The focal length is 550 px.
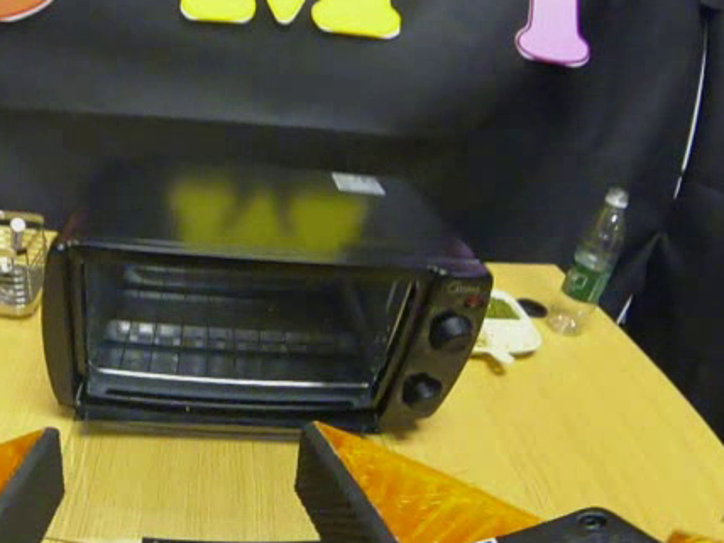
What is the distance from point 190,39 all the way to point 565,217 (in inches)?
28.64

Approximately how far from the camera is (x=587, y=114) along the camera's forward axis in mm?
866

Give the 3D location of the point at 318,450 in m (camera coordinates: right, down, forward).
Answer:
(-0.009, 0.056, 0.142)

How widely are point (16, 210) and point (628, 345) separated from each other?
0.882m

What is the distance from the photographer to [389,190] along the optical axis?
0.490 m

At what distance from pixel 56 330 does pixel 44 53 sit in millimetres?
508

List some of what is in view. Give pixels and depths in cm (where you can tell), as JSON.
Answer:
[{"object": "small wire rack", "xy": [7, 261]}, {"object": "black electric oven", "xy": [257, 298], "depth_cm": 49.0}]

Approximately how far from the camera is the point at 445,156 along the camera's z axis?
2.721 ft

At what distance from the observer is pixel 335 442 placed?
145 mm

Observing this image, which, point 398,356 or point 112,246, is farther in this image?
point 398,356

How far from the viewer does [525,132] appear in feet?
2.791

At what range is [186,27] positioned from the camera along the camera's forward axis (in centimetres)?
63.4

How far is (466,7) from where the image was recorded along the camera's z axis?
733 mm

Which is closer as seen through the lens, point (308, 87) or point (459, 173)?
point (308, 87)

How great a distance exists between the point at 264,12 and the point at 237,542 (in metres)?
0.701

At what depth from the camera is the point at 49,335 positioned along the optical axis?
1.084ft

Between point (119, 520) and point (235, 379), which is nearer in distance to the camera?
point (119, 520)

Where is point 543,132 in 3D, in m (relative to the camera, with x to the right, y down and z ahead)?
(0.322, -0.249, 0.860)
